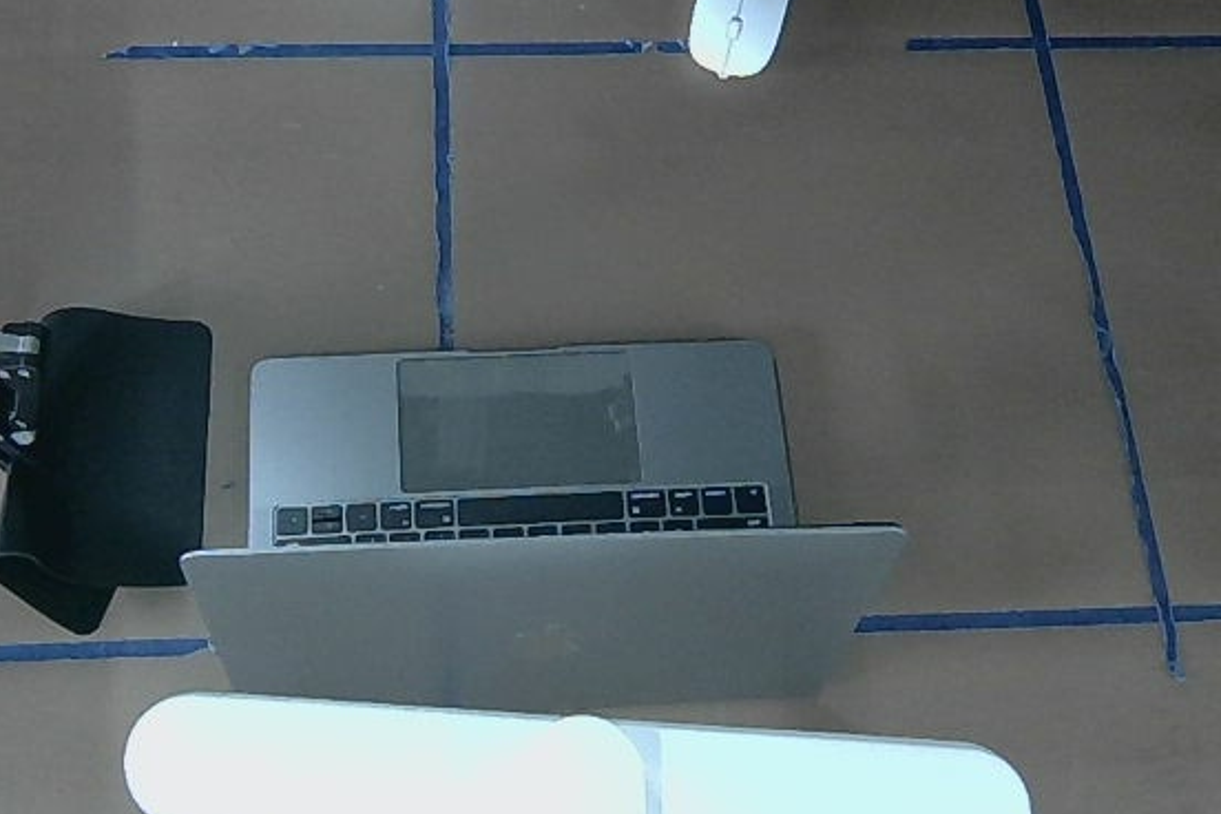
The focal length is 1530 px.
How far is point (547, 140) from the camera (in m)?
0.97
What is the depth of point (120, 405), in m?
0.88
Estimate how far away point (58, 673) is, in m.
0.82
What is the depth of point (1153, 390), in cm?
91.9
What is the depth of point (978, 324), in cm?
92.8
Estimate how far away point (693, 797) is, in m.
0.47
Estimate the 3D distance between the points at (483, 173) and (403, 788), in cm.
56.9
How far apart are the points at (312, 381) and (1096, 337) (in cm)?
47.2
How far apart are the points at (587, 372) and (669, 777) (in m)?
0.45
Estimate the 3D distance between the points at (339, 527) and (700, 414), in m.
0.22
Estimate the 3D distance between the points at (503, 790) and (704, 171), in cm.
58.4
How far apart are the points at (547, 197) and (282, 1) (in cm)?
23.1
